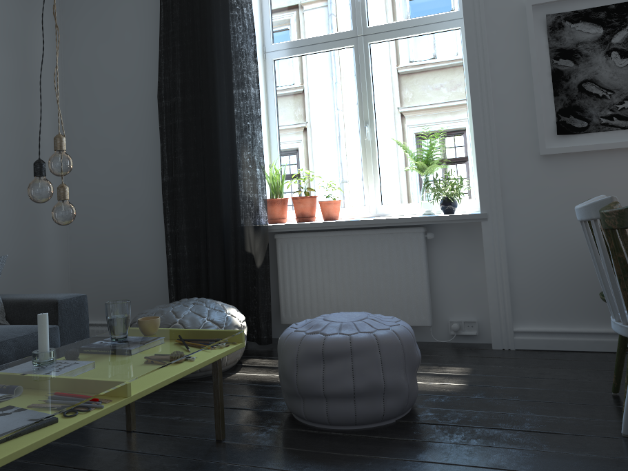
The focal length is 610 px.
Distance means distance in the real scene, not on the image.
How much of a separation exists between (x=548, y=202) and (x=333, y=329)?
161cm

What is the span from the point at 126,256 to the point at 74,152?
0.94 metres

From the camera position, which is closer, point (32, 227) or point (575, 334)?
point (575, 334)

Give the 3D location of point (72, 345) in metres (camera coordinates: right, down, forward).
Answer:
(-3.71, 1.66, 9.51)

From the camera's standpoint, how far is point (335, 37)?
431 cm

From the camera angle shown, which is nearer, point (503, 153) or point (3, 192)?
point (503, 153)

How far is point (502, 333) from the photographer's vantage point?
3.55 m

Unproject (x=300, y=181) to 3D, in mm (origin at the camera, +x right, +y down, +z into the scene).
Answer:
(-98, -400, 4497)

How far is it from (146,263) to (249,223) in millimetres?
970

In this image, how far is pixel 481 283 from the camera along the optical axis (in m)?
3.70

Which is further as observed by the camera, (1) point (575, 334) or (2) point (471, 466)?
(1) point (575, 334)

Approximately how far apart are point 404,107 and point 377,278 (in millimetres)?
1220

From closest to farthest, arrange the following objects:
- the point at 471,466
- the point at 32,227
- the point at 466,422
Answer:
1. the point at 471,466
2. the point at 466,422
3. the point at 32,227

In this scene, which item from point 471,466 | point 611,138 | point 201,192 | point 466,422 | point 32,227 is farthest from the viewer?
point 32,227

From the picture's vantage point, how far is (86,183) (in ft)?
15.2

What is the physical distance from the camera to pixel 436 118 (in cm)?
409

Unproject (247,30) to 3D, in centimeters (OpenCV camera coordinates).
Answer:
(-44, -135, 388)

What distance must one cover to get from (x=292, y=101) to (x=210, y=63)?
733mm

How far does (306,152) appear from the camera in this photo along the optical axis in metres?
4.47

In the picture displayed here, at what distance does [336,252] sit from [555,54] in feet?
5.75

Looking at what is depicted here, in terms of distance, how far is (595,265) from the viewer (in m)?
2.06

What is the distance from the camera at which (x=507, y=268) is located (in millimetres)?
3508

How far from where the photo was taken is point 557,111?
336cm
